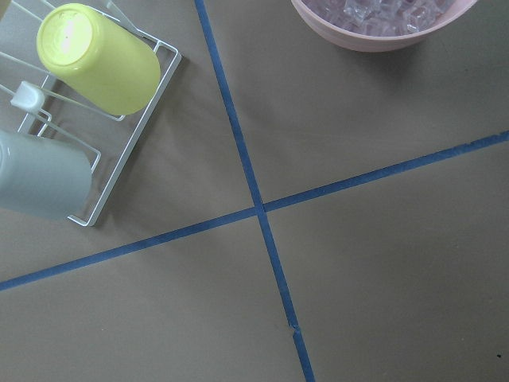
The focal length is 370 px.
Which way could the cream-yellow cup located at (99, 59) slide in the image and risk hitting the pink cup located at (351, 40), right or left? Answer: right
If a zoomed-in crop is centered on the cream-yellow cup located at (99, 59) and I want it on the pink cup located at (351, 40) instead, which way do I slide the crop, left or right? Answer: right
